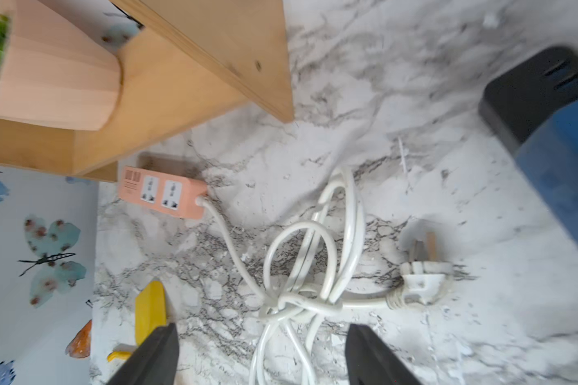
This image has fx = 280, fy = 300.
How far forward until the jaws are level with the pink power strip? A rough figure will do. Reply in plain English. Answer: About 10 inches along the axis.
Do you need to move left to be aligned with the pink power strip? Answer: Yep.
